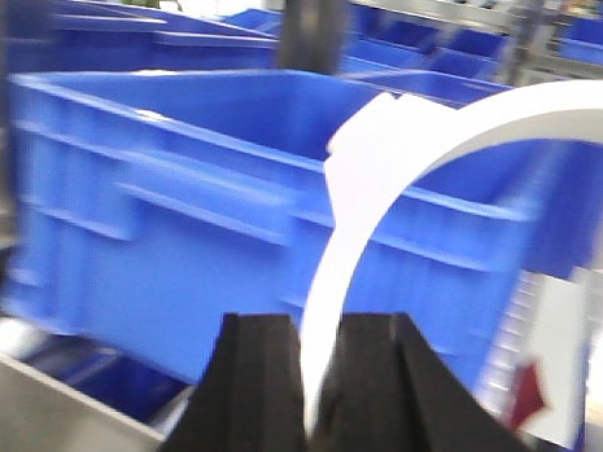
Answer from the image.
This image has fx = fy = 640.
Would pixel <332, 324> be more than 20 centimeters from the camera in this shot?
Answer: no
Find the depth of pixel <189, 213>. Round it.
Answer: roughly 37 centimeters
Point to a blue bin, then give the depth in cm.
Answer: <200, 209>, 37 centimeters
